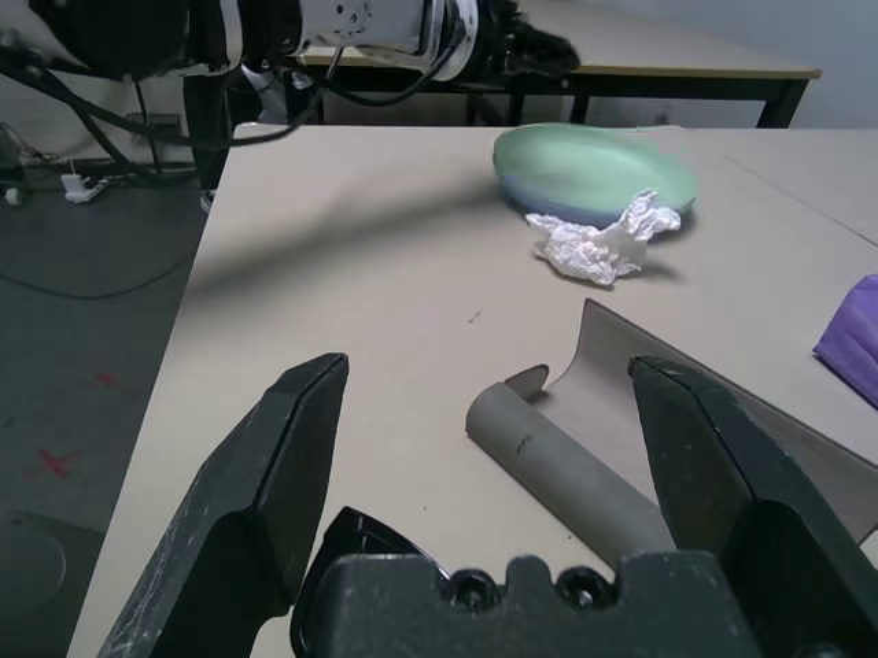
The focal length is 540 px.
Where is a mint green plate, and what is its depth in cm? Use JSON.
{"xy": [571, 172], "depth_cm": 54.1}
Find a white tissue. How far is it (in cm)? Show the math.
Position in the image: (583, 252)
Endpoints: (539, 255), (677, 226)
Size in the image = √((677 - 539)² + (255 - 226)²) = 141 px
True size ≈ 9.9 cm
Distance = focal length × true size / size in the image = 540 × 9.9 / 141 = 37.9 cm
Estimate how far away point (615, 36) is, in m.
1.447
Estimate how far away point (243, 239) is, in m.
0.404
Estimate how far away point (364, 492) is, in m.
0.235
